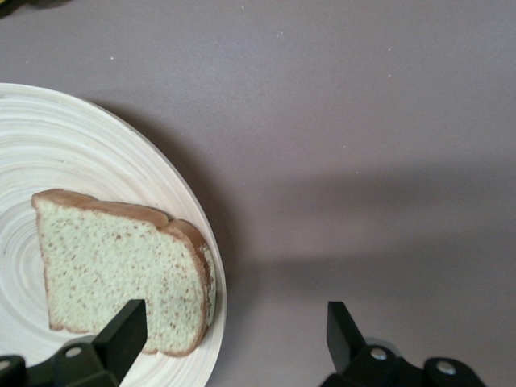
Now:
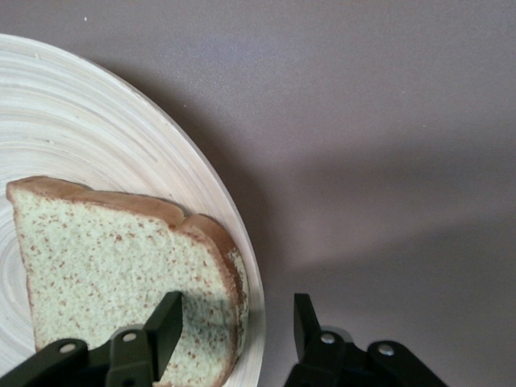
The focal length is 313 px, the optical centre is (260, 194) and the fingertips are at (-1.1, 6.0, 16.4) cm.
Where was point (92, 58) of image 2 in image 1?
[101, 104]
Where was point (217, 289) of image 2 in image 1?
[191, 273]
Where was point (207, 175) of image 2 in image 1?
[183, 191]
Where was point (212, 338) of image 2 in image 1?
[188, 311]
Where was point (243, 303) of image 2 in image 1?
[210, 284]
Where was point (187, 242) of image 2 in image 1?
[170, 239]
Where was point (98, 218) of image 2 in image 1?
[103, 221]
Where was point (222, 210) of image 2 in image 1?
[195, 216]
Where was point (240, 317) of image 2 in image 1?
[208, 294]
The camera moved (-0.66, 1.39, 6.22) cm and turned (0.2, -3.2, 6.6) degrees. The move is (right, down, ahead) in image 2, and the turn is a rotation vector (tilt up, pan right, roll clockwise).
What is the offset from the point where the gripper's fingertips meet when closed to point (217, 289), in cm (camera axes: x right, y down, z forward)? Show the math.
Match in image 1: (191, 273)
Lens distortion: small
With the camera's turn undone = (191, 273) rotated by (-0.2, 3.2, -6.6) degrees = (219, 280)
Parallax in y = 280 − 289 = -9 px, too small to triangulate
Depth by eye ≈ 14.9 cm
Right of the camera = (x − centre x) × depth / focal length = (217 − 260) × 14.9 / 313 = -2.0 cm
Down from the camera = (y − centre y) × depth / focal length = (289 − 194) × 14.9 / 313 = 4.5 cm
From the fingertips = (right, down, depth) − fingertips = (-2.0, 4.5, 14.9) − (-1.1, 6.0, 16.4) = (-0.9, -1.5, -1.5) cm
Between the fingers? maybe
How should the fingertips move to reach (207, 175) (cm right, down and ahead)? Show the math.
Match in image 1: (183, 191)
Lens distortion: small
With the camera's turn undone = (183, 191) rotated by (-0.2, 3.2, -6.6) degrees = (201, 200)
Parallax in y = 200 − 175 = 25 px
Pixels from centre = 200 − 194 = 6 px
Depth = (focal length × move down − pixels from centre × move ahead) / parallax = (313 × 1.39 − 6 × 6.22) / 25 = (435.07 − 37.32) / 25 = 397.75 / 25 = 15.9 cm
Right of the camera = (x − centre x) × depth / focal length = (207 − 260) × 15.9 / 313 = -2.7 cm
Down from the camera = (y − centre y) × depth / focal length = (175 − 194) × 15.9 / 313 = -1.0 cm
From the fingertips = (right, down, depth) − fingertips = (-2.7, -1.0, 15.9) − (-1.1, 6.0, 16.4) = (-1.6, -7.0, -0.5) cm
Between the fingers? no
